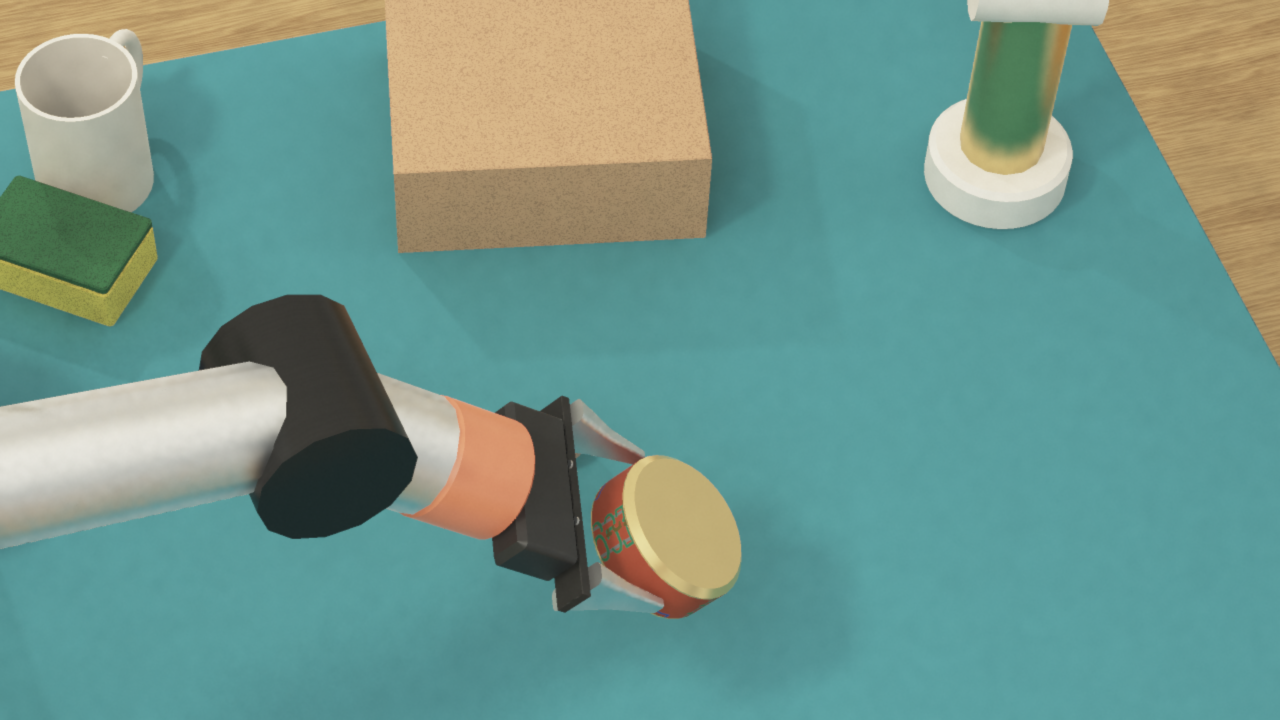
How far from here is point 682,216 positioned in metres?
1.738

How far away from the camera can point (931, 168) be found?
177.2 cm

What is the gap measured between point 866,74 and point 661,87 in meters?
0.188

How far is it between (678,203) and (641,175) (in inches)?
1.49

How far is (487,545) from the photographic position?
1605mm

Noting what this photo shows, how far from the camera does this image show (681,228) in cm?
174.7

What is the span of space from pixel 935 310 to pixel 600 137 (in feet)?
0.792

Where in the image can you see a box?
(545, 123)

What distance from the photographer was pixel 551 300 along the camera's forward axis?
5.648ft

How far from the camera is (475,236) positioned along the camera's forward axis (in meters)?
1.734

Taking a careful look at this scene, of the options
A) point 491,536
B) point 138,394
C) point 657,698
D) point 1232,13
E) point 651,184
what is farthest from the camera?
point 1232,13

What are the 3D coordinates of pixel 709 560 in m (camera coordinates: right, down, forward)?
(0.037, 0.107, 1.441)

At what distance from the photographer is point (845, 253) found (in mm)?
1754

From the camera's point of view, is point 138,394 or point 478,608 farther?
point 478,608

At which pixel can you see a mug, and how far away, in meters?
(92, 143), 1.689 meters

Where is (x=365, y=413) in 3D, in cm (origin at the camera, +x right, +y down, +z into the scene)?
(-12.9, 2.5, 127.1)

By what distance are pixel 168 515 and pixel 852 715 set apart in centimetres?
42.4

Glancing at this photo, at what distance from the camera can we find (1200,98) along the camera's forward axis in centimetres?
282.1

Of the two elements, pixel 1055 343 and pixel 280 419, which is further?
pixel 1055 343
